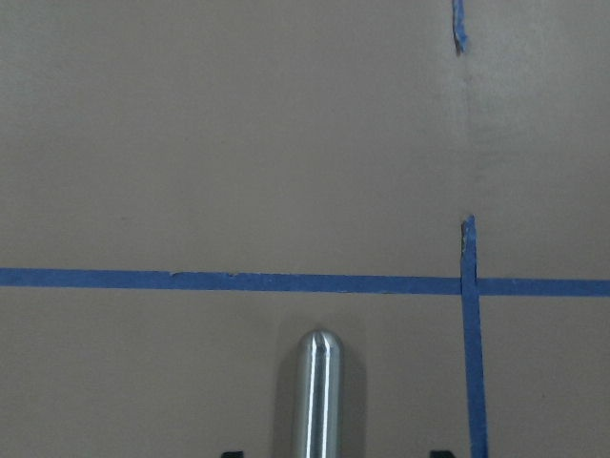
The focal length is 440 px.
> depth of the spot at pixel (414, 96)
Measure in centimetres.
~27.1 cm.
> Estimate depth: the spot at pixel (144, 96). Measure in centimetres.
~26.2 cm.
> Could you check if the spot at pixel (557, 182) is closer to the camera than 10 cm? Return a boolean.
False
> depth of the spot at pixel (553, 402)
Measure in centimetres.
~24.2 cm.
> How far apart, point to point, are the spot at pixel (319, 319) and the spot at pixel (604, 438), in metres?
~0.168 m.
